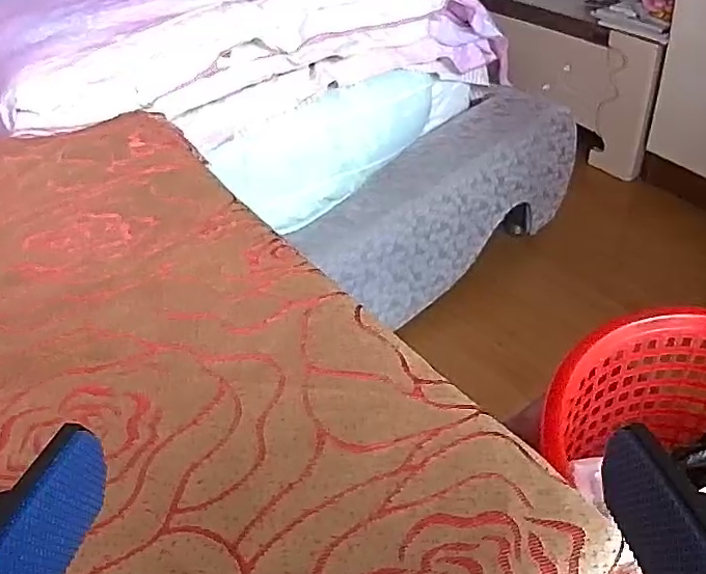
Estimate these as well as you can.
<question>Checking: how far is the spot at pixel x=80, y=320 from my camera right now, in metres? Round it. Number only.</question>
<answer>0.27</answer>
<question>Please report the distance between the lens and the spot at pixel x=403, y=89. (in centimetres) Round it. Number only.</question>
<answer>100</answer>
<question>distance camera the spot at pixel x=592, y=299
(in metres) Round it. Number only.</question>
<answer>1.20</answer>
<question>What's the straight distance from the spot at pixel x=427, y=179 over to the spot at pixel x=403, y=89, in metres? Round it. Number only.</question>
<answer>0.15</answer>
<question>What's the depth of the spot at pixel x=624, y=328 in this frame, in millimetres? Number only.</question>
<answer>339</answer>
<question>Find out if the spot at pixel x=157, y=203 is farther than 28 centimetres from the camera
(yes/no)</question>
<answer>Yes.</answer>
